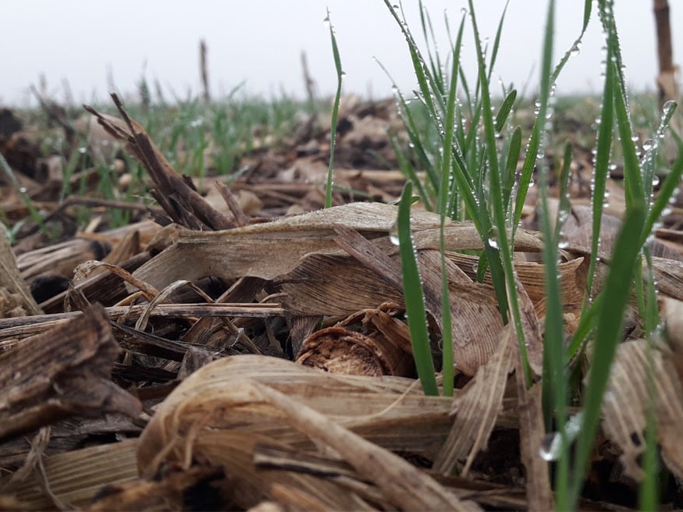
I want to know how far the curled dry husk at (301, 424) is from the camera. I need it in centimetres.
Answer:
22.0 centimetres
